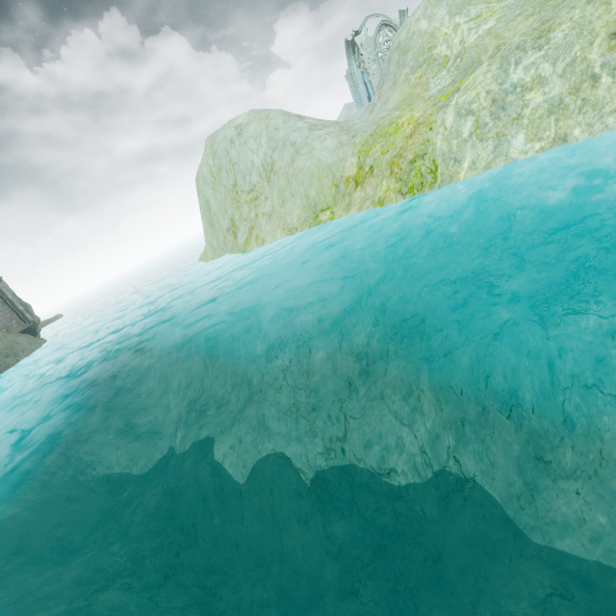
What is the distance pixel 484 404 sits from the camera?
7.93 m

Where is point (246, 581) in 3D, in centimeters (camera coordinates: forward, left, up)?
(1145, 227, -1018)

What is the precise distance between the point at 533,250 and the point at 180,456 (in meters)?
16.6

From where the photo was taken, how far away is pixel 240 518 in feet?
40.9

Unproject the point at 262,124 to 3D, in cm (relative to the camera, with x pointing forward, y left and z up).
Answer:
(2052, 305, 1221)

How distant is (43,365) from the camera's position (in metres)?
25.8

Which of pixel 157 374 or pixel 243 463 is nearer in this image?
pixel 243 463

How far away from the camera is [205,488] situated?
13.2 m

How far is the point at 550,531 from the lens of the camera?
6691 millimetres

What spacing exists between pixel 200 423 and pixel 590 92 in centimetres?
1930

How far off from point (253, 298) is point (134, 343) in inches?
779

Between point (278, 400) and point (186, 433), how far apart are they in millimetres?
6492

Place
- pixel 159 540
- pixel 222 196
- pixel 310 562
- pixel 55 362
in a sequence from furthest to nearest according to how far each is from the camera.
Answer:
pixel 55 362 → pixel 222 196 → pixel 159 540 → pixel 310 562

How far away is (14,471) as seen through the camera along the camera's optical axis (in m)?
15.6

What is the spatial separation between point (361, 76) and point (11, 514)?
5525 cm

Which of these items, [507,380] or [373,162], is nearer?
[507,380]

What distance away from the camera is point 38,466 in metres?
16.5

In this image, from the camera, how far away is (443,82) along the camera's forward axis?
45.4ft

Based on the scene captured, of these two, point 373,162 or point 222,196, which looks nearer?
point 373,162

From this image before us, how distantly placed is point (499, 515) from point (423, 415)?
2878mm

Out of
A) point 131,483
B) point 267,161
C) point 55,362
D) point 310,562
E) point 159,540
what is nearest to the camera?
point 310,562

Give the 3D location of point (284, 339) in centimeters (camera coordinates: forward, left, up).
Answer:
(1480, 113, -150)

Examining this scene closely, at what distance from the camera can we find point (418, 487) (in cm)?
969
